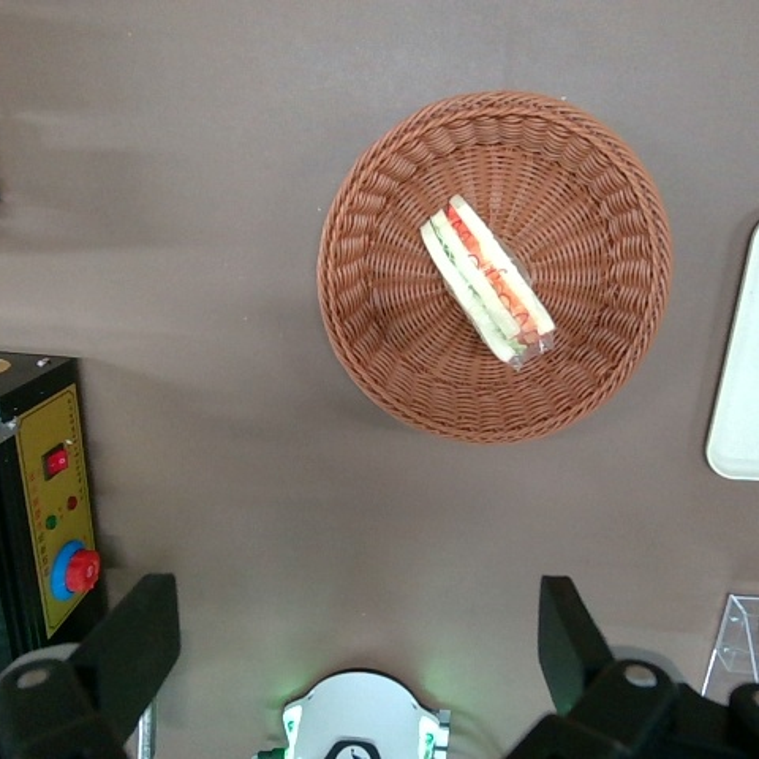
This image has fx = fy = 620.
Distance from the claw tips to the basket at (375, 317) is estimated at 16.6 inches.
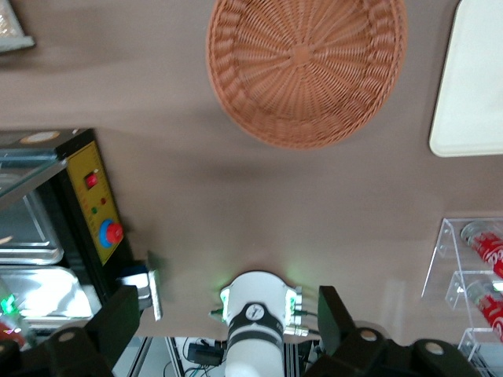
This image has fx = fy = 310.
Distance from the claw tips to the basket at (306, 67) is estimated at 17.1 inches.
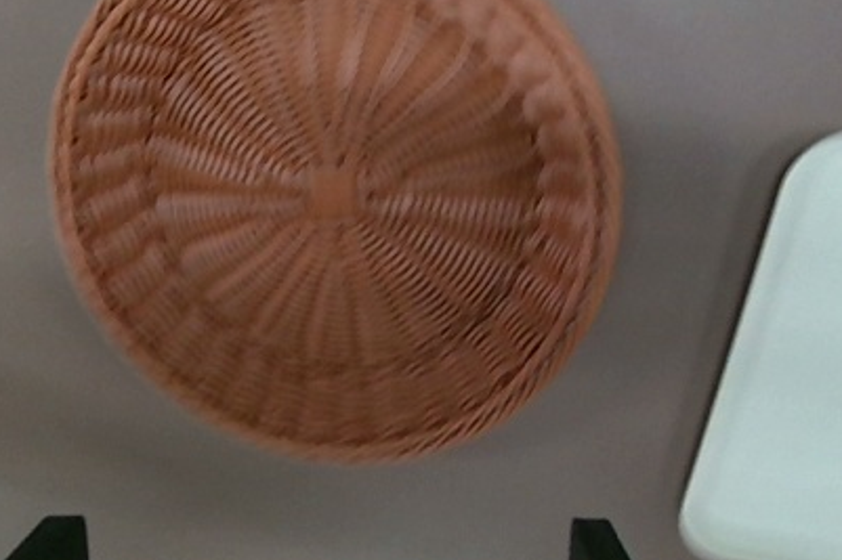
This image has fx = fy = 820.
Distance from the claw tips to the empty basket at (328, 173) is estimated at 11.9 inches.
